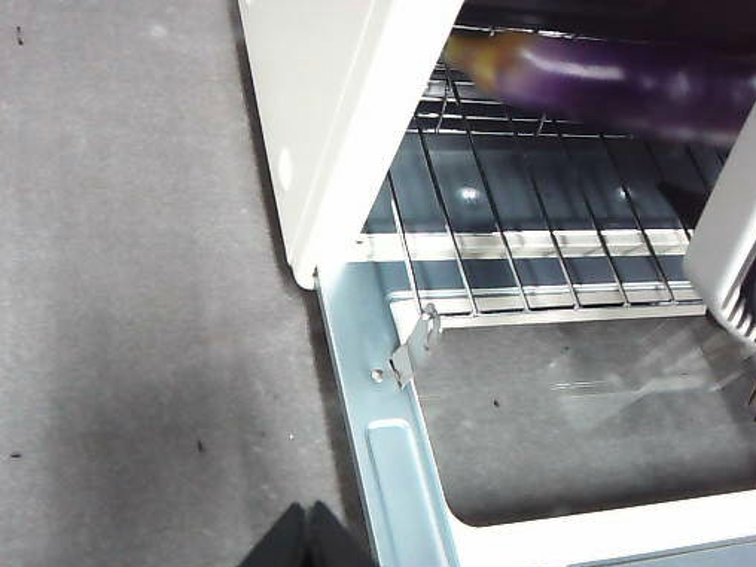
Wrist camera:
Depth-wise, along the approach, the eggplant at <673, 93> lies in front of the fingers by 20 cm.
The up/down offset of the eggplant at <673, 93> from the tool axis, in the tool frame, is 8 cm up.
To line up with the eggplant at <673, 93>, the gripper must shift right.
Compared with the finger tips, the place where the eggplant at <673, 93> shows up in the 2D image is higher.
